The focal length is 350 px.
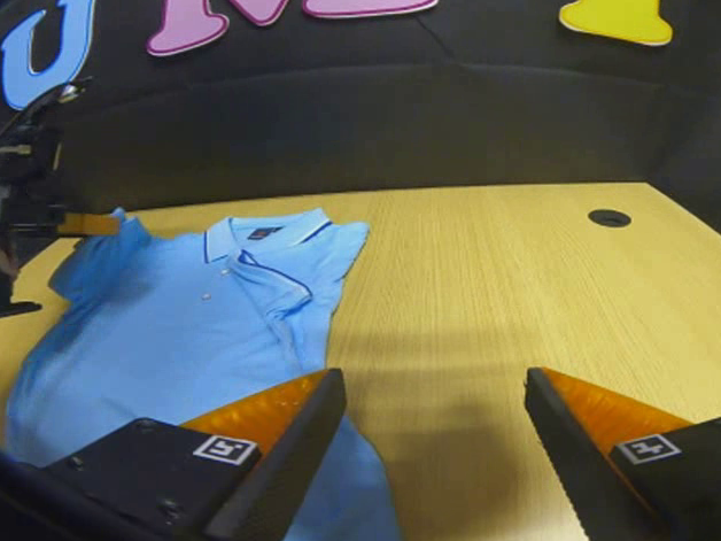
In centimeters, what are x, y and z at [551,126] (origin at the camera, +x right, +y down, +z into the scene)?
(26.3, -23.3, 39.8)

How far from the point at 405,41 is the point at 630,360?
17.53 inches

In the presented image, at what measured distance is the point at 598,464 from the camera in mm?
60

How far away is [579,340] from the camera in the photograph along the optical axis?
0.718ft

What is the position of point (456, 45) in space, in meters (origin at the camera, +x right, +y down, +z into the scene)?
(0.100, -0.311, 0.324)

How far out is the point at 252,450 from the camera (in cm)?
7.9

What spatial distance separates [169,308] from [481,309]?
0.332 meters

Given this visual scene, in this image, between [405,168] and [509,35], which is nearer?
[509,35]

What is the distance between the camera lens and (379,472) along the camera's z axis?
0.169 meters

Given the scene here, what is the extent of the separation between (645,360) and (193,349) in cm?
37.9

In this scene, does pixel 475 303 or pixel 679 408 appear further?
pixel 475 303

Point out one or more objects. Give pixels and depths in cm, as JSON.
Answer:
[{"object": "wooden bench", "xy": [570, 316], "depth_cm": 24.3}]

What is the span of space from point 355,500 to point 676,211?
55.9 centimetres

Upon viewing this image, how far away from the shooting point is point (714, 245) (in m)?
0.254

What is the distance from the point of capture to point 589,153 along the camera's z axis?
0.419 m

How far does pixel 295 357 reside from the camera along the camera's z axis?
26.3 centimetres

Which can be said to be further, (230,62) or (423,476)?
(230,62)

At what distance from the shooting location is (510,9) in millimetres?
264
